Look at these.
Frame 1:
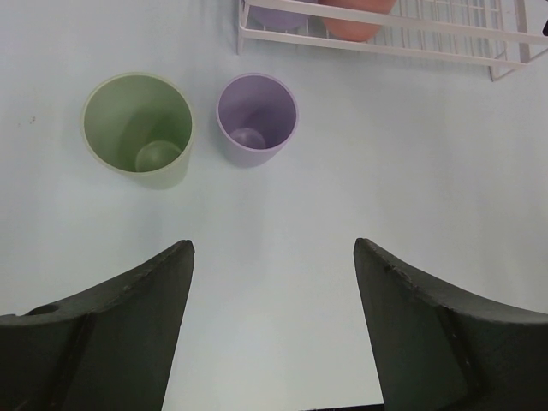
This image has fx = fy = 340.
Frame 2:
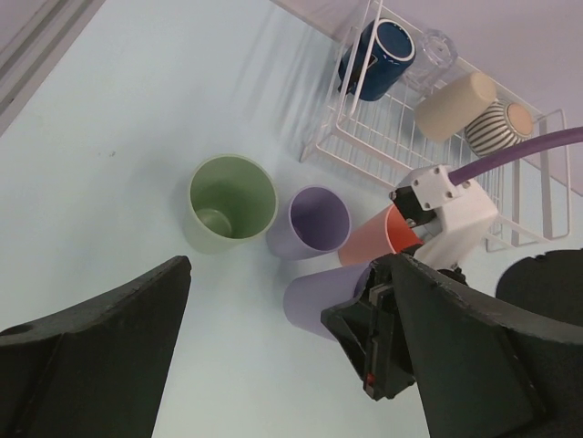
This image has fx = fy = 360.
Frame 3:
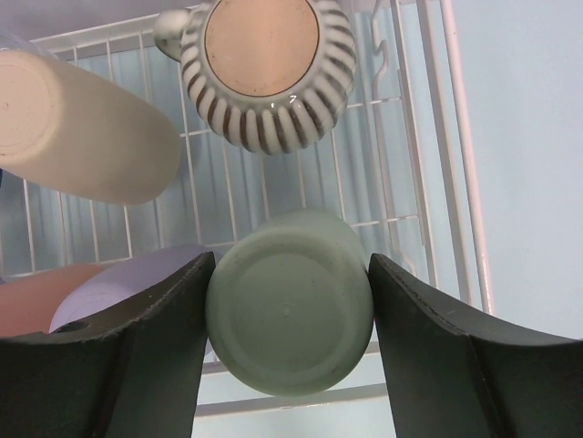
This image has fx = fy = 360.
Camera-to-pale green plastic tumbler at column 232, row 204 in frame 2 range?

roughly 42.9 cm

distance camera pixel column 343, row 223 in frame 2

roughly 41.7 cm

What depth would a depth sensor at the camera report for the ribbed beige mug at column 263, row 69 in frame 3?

roughly 17.7 cm

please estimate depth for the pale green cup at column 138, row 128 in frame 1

roughly 34.7 cm

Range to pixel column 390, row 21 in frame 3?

roughly 28.3 cm

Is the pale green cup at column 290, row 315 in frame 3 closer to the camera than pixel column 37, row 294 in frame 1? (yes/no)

yes

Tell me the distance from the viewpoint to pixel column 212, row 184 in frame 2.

roughly 38.5 cm

